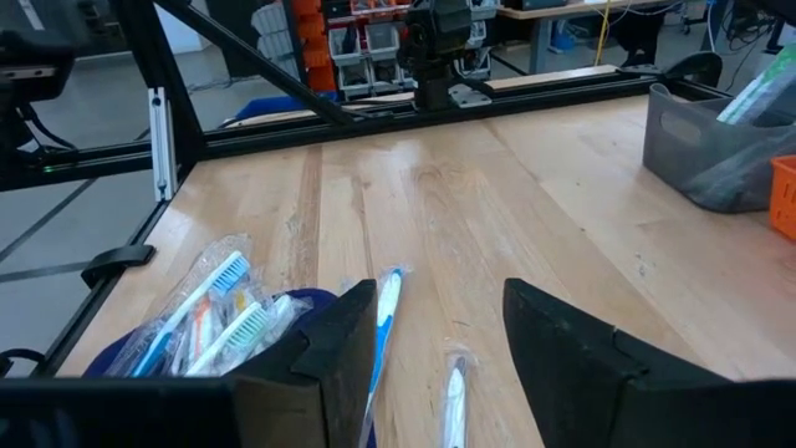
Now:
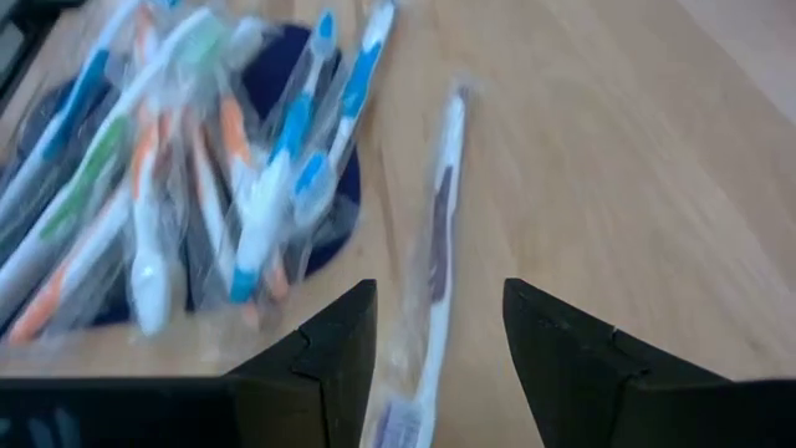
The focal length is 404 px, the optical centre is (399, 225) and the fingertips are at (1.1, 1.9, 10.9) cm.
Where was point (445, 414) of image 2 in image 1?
out of view
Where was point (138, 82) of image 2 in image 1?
[194, 369]
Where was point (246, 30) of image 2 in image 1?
[284, 310]
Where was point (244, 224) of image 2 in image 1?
out of view
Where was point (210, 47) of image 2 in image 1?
[256, 333]
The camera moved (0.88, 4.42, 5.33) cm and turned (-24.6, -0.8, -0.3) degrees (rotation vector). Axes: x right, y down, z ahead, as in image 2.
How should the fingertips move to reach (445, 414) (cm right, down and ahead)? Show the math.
Same point in image 1: out of view, so can't triangulate
Depth by eye ≈ 13.5 cm
Right of the camera = (x - centre x) × depth / focal length = (445 - 399) × 13.5 / 404 = 1.5 cm
Down from the camera = (y - centre y) × depth / focal length = (414 - 225) × 13.5 / 404 = 6.3 cm
From the fingertips = (right, down, depth) - fingertips = (1.5, 6.3, 13.5) - (1.1, 1.9, 10.9) = (0.4, 4.4, 2.6) cm
Would closing now pinch that exact spot? no
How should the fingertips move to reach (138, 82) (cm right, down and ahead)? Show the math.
Same point in image 1: (194, 369)
Lens distortion: small
Without the rotation = (194, 369) rotated by (24.6, 0.8, 0.3) degrees = (212, 188)
Disparity in y = 188 - 82 = 106 px
Pixels from centre = 188 - 225 = -37 px
Depth = (focal length × move down - pixels from centre × move ahead) / disparity = (404 × 4.42 - (-37) × 5.33) / 106 = (1785.68 - (-197.21)) / 106 = 1982.89 / 106 = 18.7 cm
Right of the camera ≈ -12.2 cm
Down from the camera ≈ -6.7 cm
From the fingertips = (right, down, depth) - fingertips = (-12.2, -6.7, 18.7) - (1.1, 1.9, 10.9) = (-13.3, -8.6, 7.8) cm
Would closing now pinch that exact spot? no
